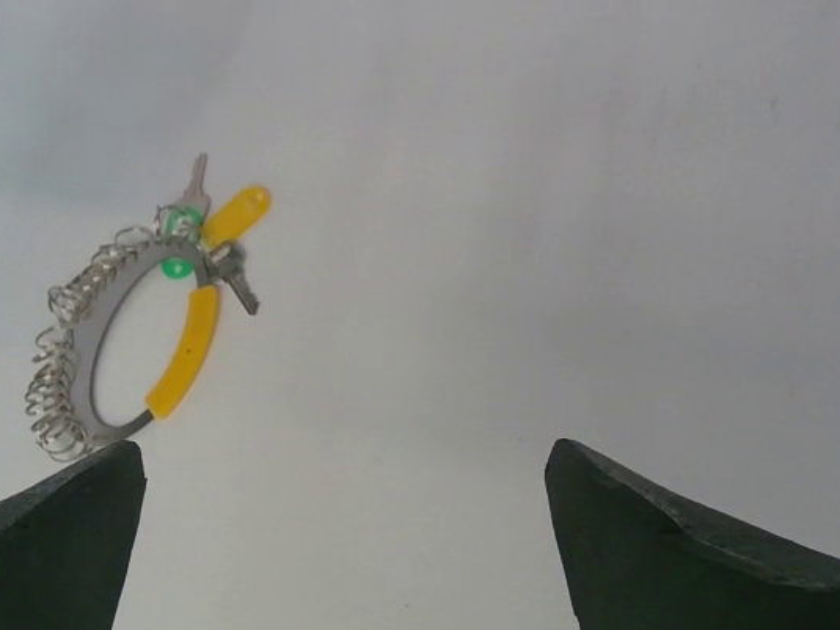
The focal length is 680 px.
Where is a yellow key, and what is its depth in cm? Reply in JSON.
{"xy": [245, 208], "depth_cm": 41.1}
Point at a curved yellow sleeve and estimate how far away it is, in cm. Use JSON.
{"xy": [167, 393], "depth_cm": 37.9}
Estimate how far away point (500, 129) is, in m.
0.39
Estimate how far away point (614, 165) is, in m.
0.36
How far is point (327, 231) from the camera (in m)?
0.39
